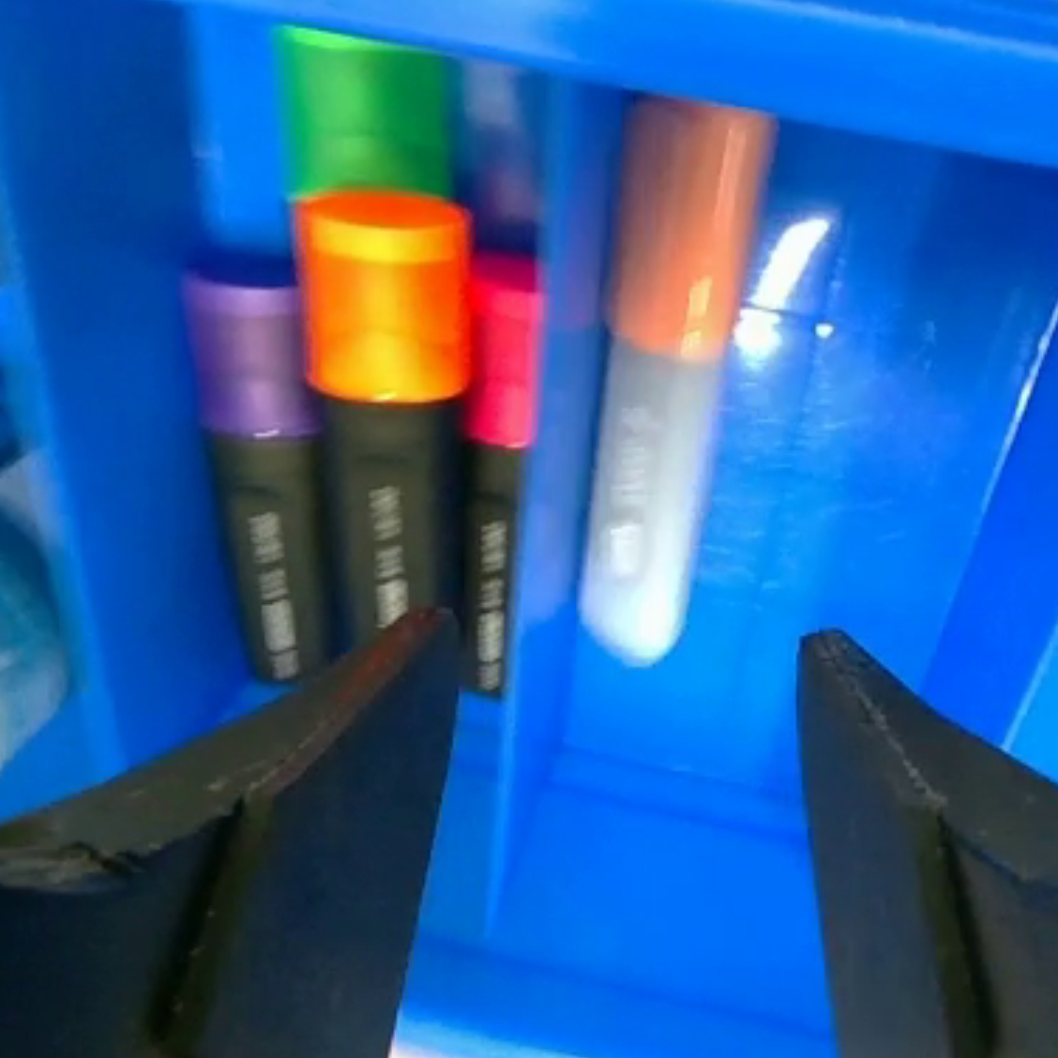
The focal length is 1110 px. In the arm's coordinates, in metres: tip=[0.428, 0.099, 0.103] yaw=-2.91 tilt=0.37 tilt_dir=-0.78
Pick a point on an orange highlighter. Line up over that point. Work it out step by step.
Orange highlighter: at (381, 257)
Going straight down, the gripper lands at: (711, 420)
Error right in the image ≈ -0.052 m
Error up in the image ≈ 0.034 m
Image right, in the arm's axes = (cos(yaw), sin(yaw)) = (cos(-2.91), sin(-2.91)) = (-0.973, -0.230)
Image up, in the arm's axes = (-sin(yaw), cos(yaw)) = (0.230, -0.973)
Move = error right × image right + error up × image up = -0.052 × (-0.973, -0.230) + 0.034 × (0.230, -0.973) = (0.058, -0.021) m
Goal = tip + move = (0.428, 0.099) + (0.058, -0.021) = (0.486, 0.078) m
Distance to move = √(0.058² + (-0.021)²) = 0.062 m
Lined up before moving (within 0.02 m)? 0.062 ≥ 0.02, so no
